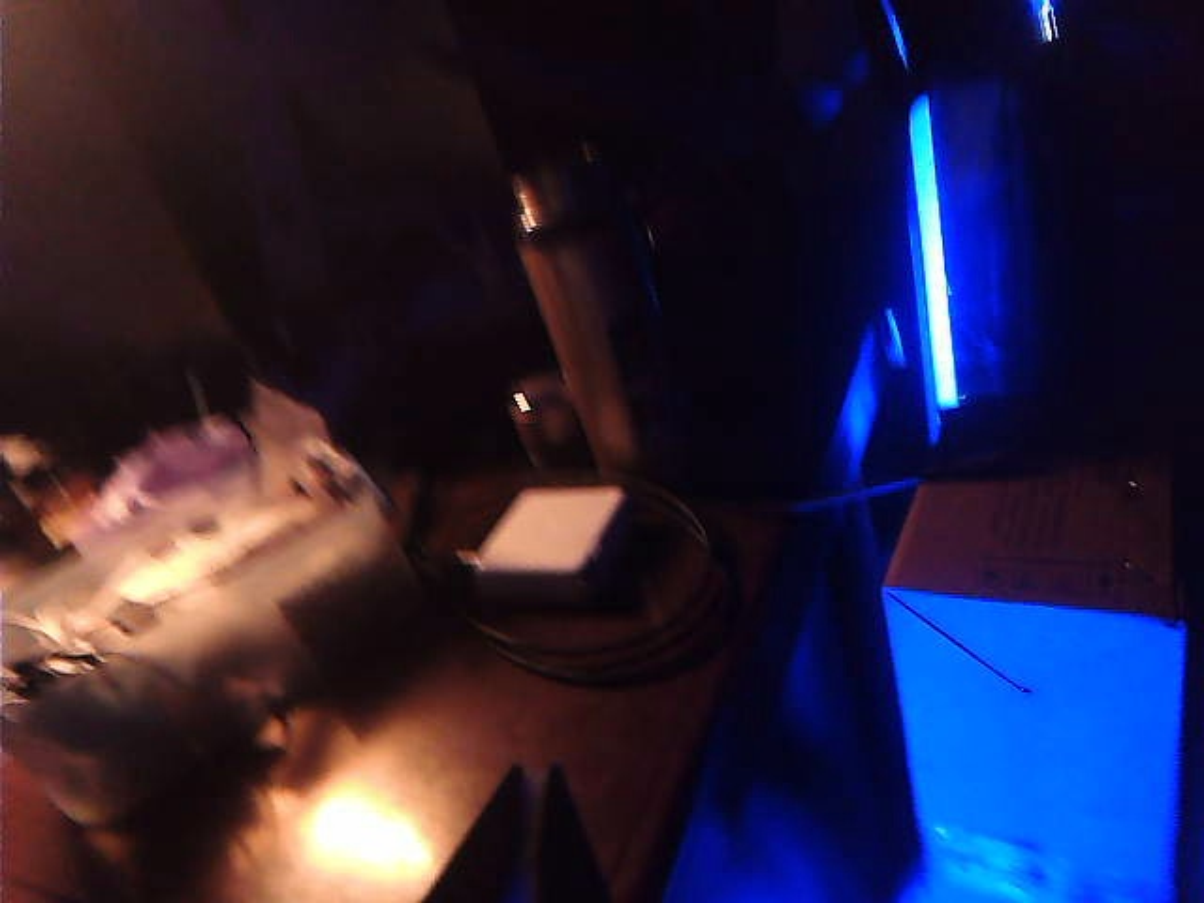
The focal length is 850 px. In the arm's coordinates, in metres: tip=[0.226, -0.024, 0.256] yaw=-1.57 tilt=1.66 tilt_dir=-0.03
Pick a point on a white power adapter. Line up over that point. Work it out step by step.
White power adapter: at (546, 555)
Spot straight below the gripper: below the image
Error right in the image ≈ -0.095 m
Error up in the image ≈ 0.347 m
Image right, in the arm's axes = (cos(yaw), sin(yaw)) = (cos(-1.57), sin(-1.57)) = (0.001, -1.000)
Image up, in the arm's axes = (-sin(yaw), cos(yaw)) = (1.000, 0.001)
Move = error right × image right + error up × image up = -0.095 × (0.001, -1.000) + 0.347 × (1.000, 0.001) = (0.347, 0.095) m
Target = tip + move = (0.226, -0.024) + (0.347, 0.095) = (0.573, 0.071) m
Distance to move = √(0.347² + 0.095²) = 0.360 m
Lined up already (within 0.02 m)? 0.360 ≥ 0.02, so no
